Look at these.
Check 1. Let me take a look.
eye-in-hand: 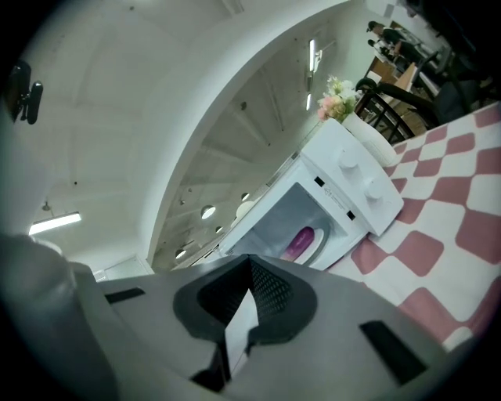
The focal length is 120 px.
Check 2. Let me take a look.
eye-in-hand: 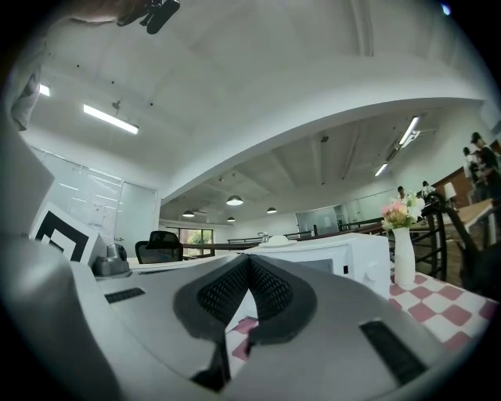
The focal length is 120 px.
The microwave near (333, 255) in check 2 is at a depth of 0.26 m.
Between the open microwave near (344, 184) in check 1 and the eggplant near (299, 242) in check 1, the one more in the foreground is the open microwave.
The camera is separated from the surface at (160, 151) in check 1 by 1.43 m.
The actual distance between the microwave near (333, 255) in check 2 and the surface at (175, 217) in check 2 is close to 5.94 m.
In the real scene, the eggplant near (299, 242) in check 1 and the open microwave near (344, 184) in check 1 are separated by 0.20 m, point to point.
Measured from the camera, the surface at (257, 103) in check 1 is 2.91 m away.
